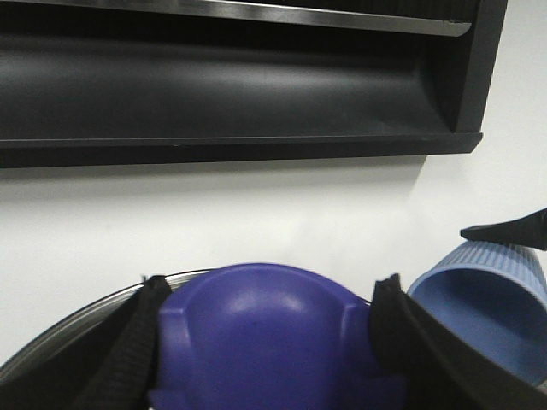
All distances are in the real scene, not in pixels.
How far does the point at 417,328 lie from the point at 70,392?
63mm

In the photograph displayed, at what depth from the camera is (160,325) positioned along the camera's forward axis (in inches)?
3.91

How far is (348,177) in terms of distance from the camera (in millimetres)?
491

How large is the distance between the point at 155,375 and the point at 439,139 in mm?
401

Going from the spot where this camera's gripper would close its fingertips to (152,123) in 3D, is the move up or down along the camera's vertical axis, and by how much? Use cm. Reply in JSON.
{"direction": "up", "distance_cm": 8.7}

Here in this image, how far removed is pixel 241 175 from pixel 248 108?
0.286ft

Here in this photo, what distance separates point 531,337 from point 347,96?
0.261 meters

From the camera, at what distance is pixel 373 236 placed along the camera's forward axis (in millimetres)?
522

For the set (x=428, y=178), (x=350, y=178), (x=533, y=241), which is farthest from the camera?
(x=428, y=178)

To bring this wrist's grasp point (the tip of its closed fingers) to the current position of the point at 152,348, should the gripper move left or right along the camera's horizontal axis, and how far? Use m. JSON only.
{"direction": "left", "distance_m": 0.027}

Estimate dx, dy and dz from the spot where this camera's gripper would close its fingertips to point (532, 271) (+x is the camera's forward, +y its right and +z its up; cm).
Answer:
(12.8, 14.9, -1.5)

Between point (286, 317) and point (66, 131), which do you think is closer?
point (286, 317)

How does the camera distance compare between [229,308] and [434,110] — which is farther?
[434,110]

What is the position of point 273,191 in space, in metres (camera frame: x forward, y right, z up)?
(0.463, -0.001, -0.004)

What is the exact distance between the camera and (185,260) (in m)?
0.445

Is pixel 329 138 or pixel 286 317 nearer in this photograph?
pixel 286 317

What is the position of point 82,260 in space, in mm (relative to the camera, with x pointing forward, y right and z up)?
(409, -184, -69)

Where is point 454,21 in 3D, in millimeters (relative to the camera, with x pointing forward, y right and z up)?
(407, 172, 159)

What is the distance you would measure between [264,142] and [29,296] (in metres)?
0.265

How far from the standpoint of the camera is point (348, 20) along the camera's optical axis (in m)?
0.374

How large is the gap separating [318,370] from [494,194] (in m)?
0.546

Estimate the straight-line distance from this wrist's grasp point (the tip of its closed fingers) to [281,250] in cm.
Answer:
36.8

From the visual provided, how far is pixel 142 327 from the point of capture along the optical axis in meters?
0.088

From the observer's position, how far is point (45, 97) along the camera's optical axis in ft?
1.091

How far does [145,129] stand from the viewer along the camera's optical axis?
0.348 m

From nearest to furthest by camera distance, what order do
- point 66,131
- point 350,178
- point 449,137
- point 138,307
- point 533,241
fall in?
point 138,307
point 533,241
point 66,131
point 449,137
point 350,178

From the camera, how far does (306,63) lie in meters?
0.415
